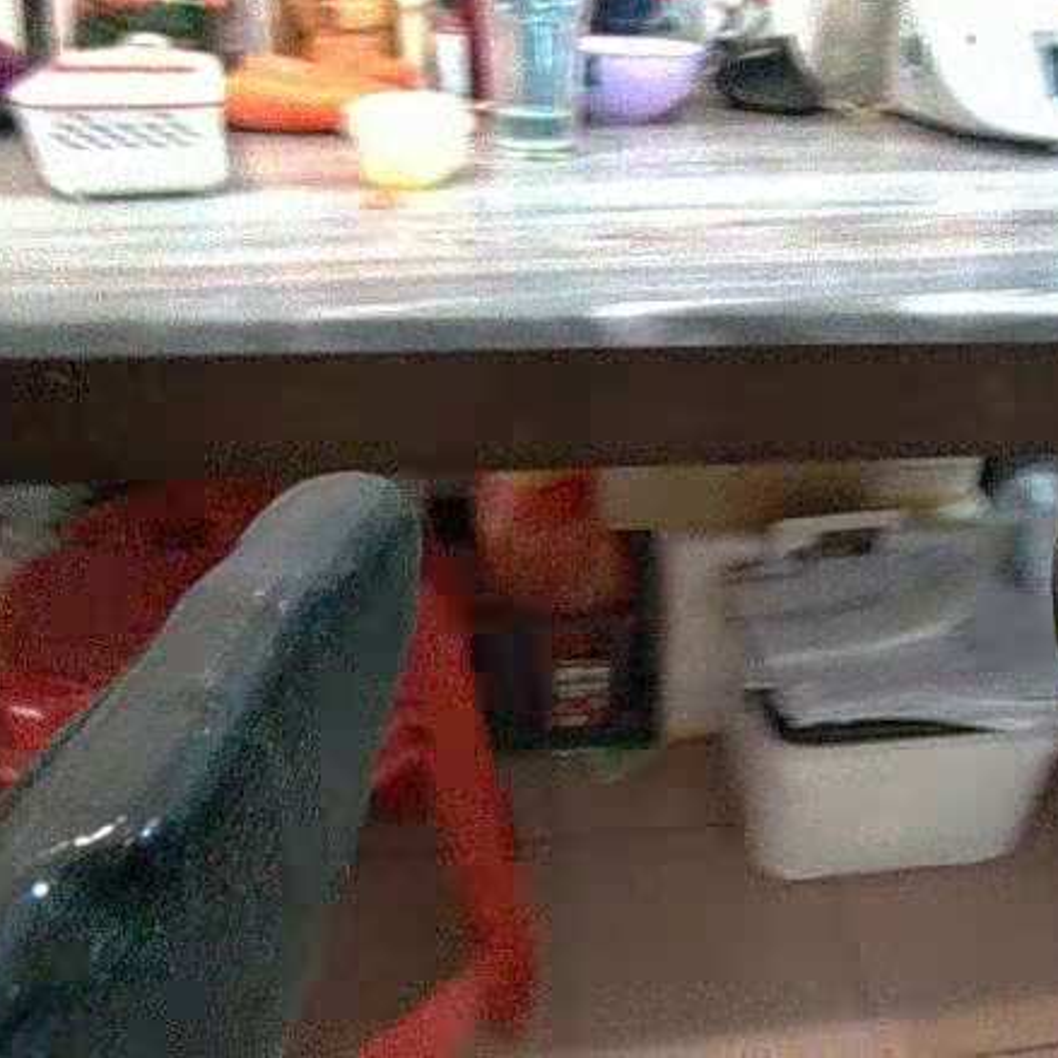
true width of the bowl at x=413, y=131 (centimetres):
6.8
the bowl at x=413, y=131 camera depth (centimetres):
56.3
